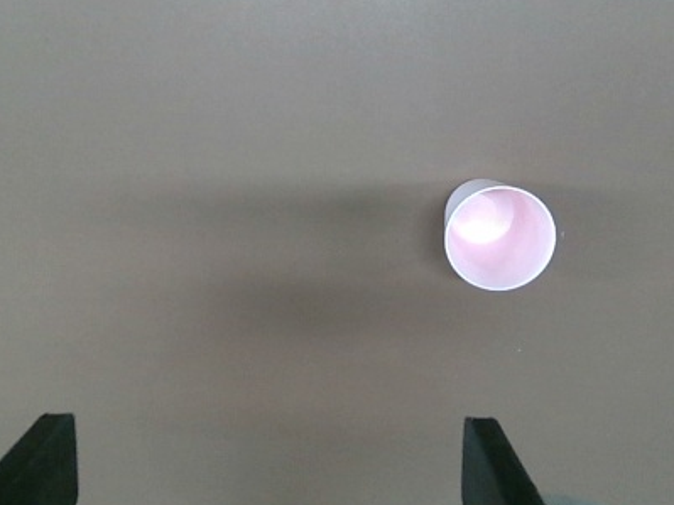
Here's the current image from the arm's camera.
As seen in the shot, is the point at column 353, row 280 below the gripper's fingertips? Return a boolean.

False.

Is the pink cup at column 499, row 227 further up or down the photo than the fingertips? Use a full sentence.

The pink cup at column 499, row 227 is further up in the photo.

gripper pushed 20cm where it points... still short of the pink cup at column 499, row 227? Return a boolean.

True

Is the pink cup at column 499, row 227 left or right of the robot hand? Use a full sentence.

From the hand's current position, the pink cup at column 499, row 227 is to the right.

